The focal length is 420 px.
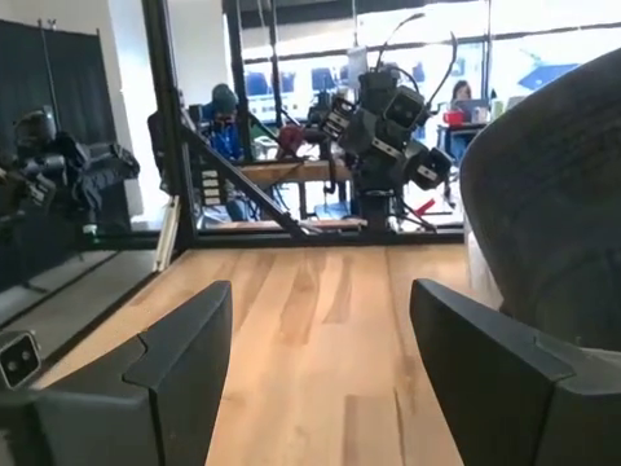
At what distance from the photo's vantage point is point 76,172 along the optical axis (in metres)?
0.79

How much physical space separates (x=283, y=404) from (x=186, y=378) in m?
0.33

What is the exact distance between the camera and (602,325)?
180mm

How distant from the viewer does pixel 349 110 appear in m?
0.57

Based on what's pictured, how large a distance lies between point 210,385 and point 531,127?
0.18 meters

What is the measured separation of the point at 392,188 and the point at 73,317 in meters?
0.53

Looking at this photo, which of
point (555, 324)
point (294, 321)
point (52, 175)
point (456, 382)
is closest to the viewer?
point (456, 382)

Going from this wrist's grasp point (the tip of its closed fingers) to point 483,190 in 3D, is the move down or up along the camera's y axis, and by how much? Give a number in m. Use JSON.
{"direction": "up", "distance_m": 0.041}

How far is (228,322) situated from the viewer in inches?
3.74

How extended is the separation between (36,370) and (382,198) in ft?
1.81

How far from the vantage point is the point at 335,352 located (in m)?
0.45

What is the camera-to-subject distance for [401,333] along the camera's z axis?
0.47m

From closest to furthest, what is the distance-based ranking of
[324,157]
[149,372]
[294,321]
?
[149,372]
[294,321]
[324,157]

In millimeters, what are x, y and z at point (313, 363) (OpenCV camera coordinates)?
(3, 132, 430)

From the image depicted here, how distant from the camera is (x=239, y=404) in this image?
37.4 cm

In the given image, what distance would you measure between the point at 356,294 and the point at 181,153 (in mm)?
423

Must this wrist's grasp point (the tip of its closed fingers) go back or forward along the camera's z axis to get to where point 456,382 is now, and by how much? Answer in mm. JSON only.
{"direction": "back", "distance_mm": 22}

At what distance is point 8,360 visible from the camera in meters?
0.38

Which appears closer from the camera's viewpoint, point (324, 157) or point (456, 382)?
point (456, 382)

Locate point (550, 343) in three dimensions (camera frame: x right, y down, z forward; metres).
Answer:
(0.041, 0.019, 0.074)

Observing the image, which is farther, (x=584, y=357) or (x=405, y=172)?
(x=405, y=172)

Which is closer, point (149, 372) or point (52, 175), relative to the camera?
point (149, 372)

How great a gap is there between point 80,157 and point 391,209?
1.967 feet

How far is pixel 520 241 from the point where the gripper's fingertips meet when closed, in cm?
15.1

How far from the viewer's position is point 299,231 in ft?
2.53

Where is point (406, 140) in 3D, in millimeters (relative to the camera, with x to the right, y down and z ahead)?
(129, -124, 574)

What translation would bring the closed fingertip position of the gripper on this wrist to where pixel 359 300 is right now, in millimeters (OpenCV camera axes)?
(57, 70, 445)
